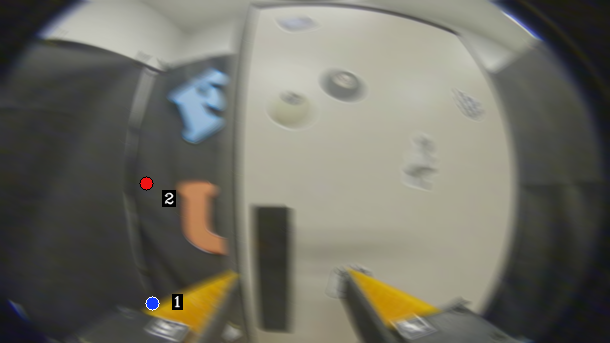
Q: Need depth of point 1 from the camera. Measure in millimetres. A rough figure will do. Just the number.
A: 771
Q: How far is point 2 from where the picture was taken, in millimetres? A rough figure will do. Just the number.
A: 904
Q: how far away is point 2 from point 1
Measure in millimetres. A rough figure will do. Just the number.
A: 825
